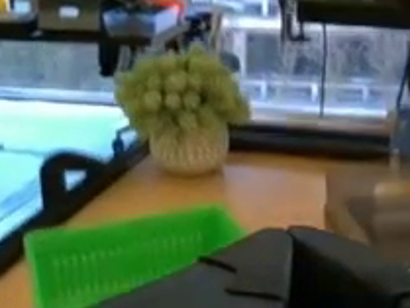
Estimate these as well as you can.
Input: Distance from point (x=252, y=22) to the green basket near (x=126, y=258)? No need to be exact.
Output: 3053 mm.
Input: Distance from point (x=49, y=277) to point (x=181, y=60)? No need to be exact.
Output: 355 mm.
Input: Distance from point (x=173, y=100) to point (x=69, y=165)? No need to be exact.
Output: 150 mm.
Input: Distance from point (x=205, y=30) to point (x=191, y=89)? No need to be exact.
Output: 2197 mm.
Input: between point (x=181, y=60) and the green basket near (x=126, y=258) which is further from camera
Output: Point (x=181, y=60).
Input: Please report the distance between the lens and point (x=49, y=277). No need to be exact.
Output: 477 mm.
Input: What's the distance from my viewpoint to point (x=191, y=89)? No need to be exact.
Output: 731 mm.
